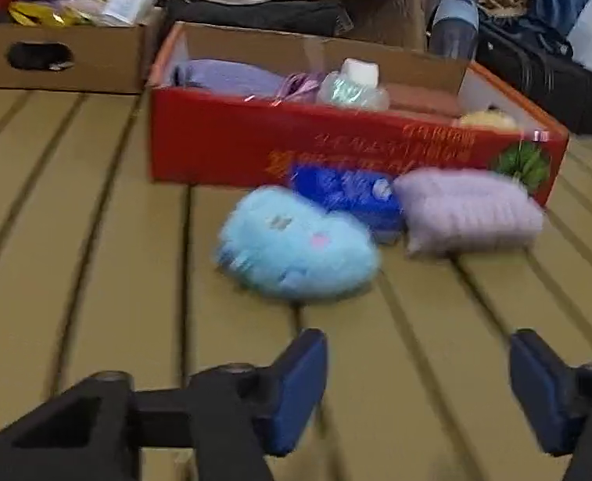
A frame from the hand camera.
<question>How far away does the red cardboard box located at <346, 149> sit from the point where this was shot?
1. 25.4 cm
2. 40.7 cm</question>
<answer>2.</answer>
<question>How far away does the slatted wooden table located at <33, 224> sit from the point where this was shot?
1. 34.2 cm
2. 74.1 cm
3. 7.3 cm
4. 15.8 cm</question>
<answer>1.</answer>
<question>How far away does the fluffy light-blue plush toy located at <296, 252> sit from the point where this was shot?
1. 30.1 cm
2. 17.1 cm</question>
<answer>1.</answer>
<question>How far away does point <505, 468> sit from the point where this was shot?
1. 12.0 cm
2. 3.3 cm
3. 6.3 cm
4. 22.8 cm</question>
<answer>4.</answer>
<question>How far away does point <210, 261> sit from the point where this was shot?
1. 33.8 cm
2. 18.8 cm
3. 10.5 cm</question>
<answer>1.</answer>
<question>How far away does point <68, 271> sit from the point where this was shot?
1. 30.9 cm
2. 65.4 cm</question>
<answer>1.</answer>
